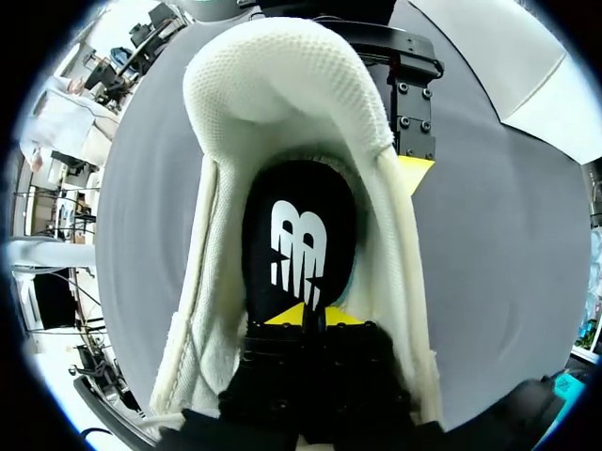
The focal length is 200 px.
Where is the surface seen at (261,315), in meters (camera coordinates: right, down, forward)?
(-0.030, 0.046, 0.099)

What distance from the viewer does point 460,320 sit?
11.1 cm

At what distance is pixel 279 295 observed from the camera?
0.327 ft

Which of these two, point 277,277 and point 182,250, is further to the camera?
point 182,250

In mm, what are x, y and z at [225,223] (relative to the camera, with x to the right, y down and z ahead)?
(-33, -3, 67)

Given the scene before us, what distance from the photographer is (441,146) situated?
0.124 m

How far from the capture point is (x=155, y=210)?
16.7cm

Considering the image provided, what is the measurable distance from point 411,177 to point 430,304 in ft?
0.304

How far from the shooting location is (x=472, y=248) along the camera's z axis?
11.5cm

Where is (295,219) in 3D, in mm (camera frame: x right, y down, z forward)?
(-9, -6, 94)

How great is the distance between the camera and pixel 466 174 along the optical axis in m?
0.119

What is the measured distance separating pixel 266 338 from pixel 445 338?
13.4cm

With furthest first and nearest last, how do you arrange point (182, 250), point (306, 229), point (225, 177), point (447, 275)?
point (182, 250) → point (447, 275) → point (306, 229) → point (225, 177)

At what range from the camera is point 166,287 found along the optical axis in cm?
15.8

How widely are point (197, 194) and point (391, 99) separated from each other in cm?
17.1

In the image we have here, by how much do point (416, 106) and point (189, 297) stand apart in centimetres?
13.2

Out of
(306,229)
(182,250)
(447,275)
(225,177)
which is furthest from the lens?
(182,250)

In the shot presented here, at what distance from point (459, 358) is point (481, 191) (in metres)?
0.141

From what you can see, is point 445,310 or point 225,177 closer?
point 225,177

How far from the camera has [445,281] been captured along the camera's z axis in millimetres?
117

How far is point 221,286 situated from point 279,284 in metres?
0.034

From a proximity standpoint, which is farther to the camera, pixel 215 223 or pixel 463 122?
pixel 463 122

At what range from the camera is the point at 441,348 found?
0.368 feet
